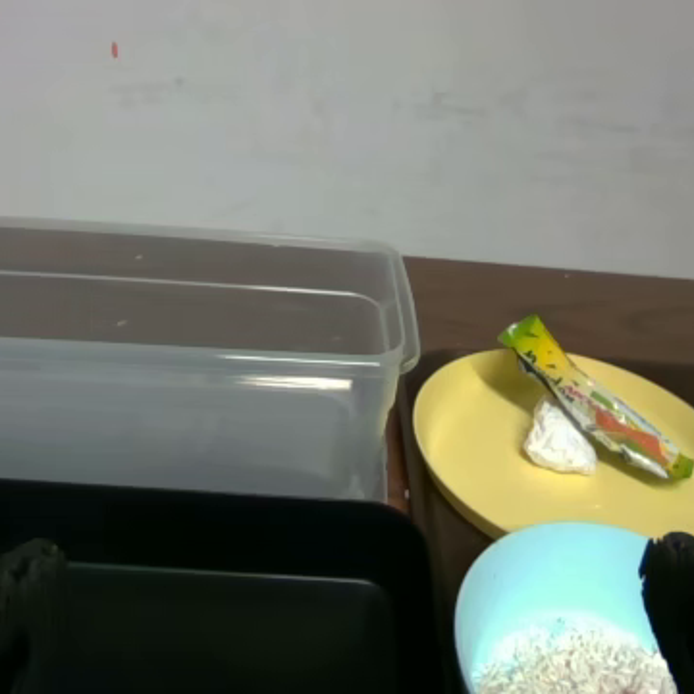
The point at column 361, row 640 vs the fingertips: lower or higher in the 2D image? Lower.
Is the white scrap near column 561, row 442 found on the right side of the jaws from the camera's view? Yes.
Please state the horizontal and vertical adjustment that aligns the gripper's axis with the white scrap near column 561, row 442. Right by 0.118 metres; down by 0.131 metres.
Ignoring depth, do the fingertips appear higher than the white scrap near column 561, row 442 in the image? No.
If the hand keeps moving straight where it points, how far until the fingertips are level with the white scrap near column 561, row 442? Approximately 0.224 metres.
